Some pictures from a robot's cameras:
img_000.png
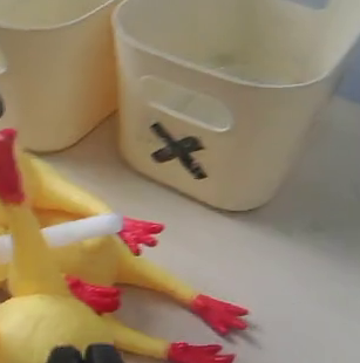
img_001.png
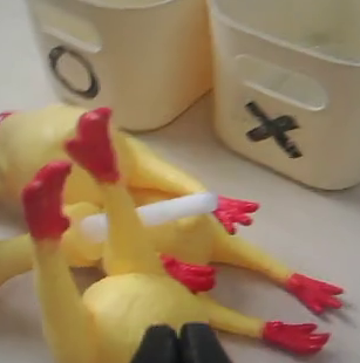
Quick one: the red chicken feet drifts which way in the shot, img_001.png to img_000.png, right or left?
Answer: left
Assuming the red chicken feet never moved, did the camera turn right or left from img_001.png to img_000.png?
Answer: right
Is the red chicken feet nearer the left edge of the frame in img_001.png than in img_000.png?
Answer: no
